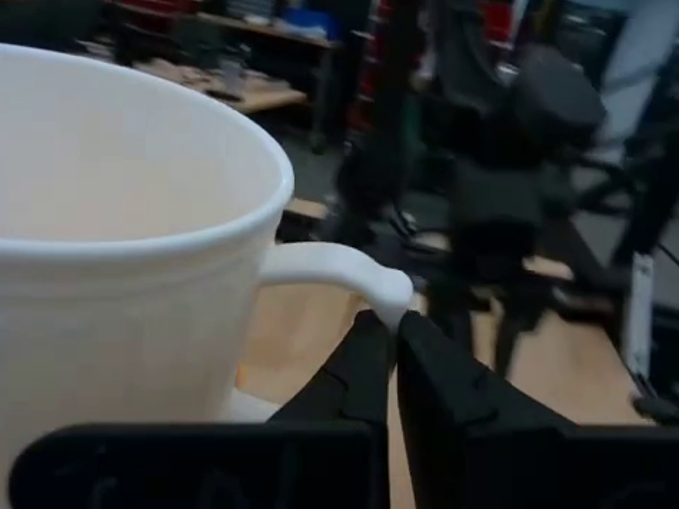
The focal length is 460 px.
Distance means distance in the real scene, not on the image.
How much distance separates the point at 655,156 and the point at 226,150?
0.581 metres

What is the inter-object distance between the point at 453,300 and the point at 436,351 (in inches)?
8.97

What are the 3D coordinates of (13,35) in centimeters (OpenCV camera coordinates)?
(-107.9, -72.7, 155.8)

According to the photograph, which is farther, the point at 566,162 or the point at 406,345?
the point at 566,162

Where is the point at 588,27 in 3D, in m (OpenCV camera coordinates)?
(2.185, -1.991, 3.968)

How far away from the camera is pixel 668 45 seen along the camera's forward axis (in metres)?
3.827

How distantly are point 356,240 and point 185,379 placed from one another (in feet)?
1.878

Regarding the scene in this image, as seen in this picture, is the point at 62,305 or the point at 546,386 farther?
the point at 546,386

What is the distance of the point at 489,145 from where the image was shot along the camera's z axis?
0.326 metres

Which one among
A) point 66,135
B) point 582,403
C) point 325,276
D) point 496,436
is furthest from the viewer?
point 582,403

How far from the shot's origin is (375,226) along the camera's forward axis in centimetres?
70.4

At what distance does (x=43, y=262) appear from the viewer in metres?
0.066

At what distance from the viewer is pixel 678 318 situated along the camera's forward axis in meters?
0.620

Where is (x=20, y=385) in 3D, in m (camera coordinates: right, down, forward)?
(-0.051, 0.021, 0.075)

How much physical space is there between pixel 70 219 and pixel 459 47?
1.223ft

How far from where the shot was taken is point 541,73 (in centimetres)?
30.4

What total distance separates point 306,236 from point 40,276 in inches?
24.07

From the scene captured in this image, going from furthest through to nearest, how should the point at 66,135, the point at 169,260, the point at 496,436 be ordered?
the point at 66,135 → the point at 169,260 → the point at 496,436

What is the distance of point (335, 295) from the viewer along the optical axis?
57.2cm

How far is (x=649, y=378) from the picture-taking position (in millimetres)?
605

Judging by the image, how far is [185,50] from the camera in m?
2.282

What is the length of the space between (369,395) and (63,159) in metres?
0.110

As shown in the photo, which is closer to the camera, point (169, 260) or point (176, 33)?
point (169, 260)
